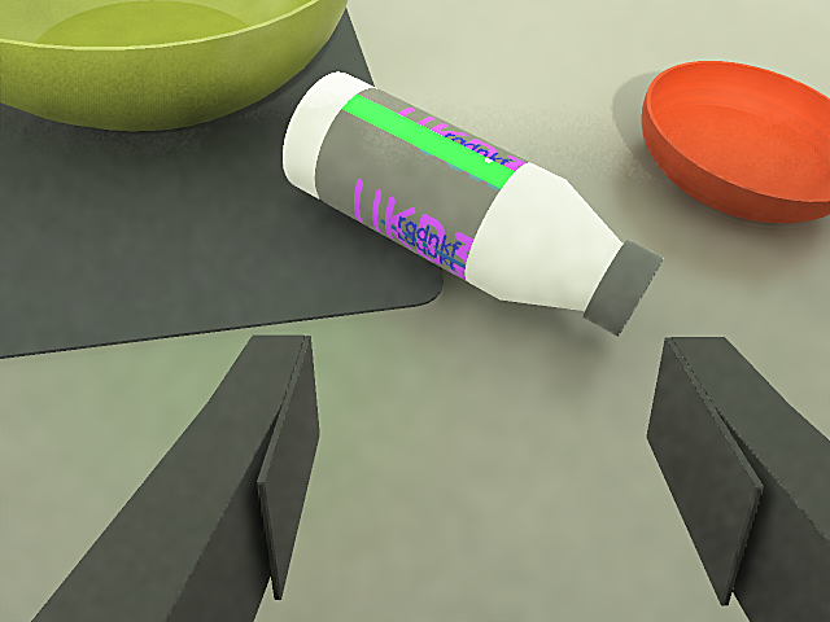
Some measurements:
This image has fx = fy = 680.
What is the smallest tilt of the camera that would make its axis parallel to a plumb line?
40 degrees
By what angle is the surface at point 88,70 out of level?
85 degrees
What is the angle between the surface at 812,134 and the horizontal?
54 degrees
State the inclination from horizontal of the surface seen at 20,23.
36 degrees
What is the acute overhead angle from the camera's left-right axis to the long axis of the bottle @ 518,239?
34 degrees
